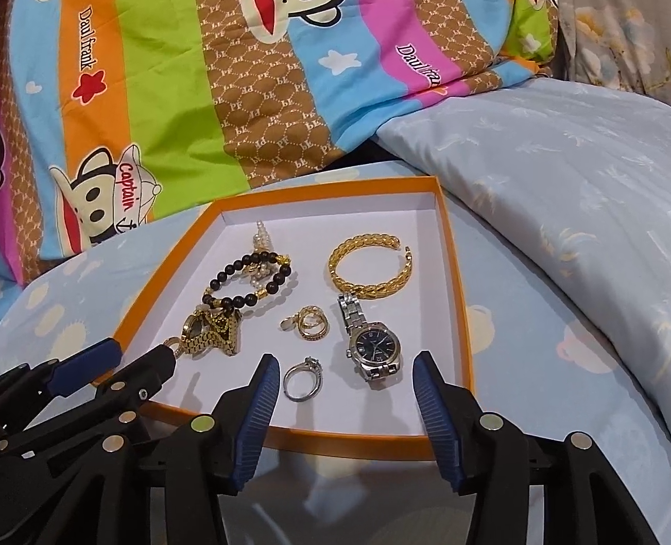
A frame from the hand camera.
* **estimated depth of the orange box at <344, 439> (centimetres):** 11
* **point <311, 109> depth value (centimetres):** 41
* **d(the orange box at <344, 439>, point <363, 377>) (centimetres):** 4
* **point <288, 494> camera depth (centimetres):** 11
* **spatial distance point <379, 236> to point <489, 211> (centimetres):** 9
* **nearer to lens (point <363, 377> / point <379, 236>):** point <363, 377>
* **farther from camera (point <489, 211> vs point <144, 256>):** point <144, 256>
* **point <565, 159> depth value (centimetres):** 24
